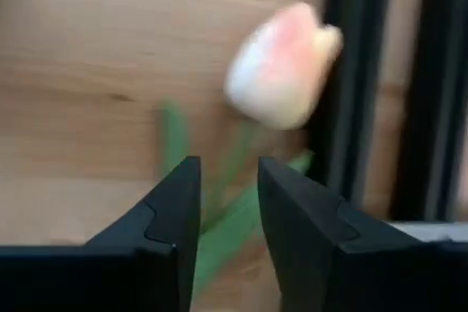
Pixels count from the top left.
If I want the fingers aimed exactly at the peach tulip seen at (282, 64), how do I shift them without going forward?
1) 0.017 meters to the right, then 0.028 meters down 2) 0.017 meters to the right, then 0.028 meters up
2
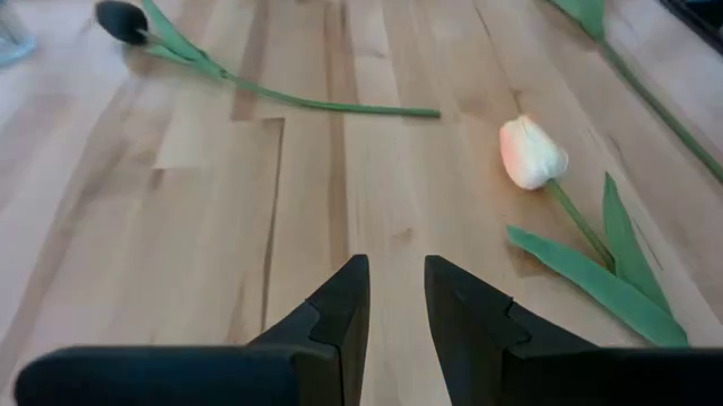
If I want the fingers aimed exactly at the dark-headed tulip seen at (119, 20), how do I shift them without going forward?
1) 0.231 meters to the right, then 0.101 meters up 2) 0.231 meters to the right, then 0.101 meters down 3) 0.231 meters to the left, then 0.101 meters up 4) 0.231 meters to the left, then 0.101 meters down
3
